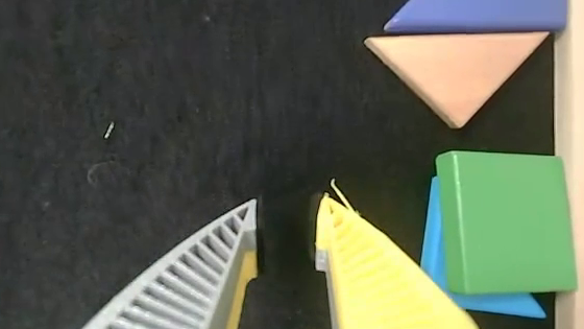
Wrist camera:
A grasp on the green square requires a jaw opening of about 3 cm.
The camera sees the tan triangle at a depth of 12 cm.
